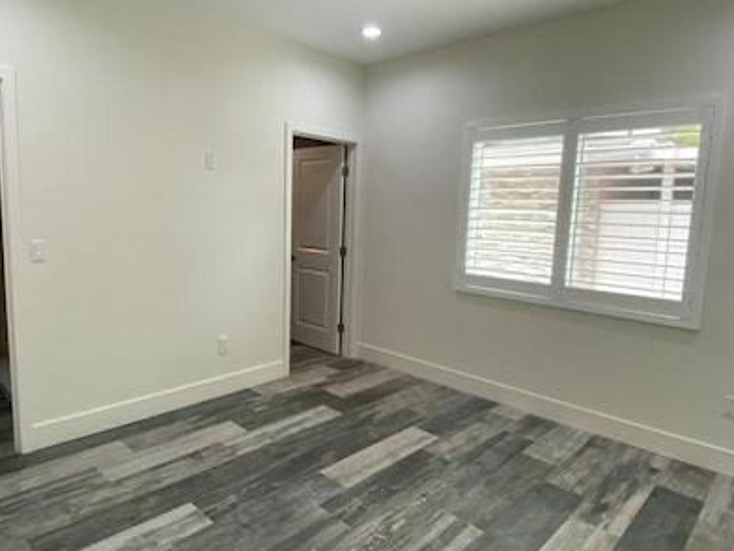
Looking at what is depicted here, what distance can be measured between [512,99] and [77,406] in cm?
366

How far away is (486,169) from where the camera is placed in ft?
12.9

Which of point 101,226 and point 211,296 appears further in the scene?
point 211,296

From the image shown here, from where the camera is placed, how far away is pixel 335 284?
505 cm

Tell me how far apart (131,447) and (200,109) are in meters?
2.29

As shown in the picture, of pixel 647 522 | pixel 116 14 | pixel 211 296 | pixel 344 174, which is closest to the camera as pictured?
pixel 647 522

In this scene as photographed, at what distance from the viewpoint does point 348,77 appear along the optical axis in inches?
178

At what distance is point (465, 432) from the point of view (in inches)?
136

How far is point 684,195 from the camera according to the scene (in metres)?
3.04

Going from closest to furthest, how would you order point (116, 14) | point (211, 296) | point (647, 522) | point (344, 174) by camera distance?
point (647, 522) → point (116, 14) → point (211, 296) → point (344, 174)

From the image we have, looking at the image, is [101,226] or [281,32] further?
[281,32]

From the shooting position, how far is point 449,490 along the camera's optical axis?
2.75m

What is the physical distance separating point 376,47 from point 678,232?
2666mm

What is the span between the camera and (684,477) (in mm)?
3011

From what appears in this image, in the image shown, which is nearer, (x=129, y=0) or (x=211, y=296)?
(x=129, y=0)

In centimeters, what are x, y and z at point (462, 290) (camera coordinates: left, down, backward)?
(-78, 12, -418)

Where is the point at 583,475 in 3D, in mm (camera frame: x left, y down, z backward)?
(-1256, 1162, -2986)

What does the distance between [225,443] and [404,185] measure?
2.61m

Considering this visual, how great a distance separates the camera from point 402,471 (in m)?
2.91

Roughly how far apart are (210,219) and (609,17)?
9.95 feet

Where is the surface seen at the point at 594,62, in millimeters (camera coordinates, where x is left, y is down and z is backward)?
(-1500, -1408, -3342)

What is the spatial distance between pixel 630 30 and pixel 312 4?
2.04 m

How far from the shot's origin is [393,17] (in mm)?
3520
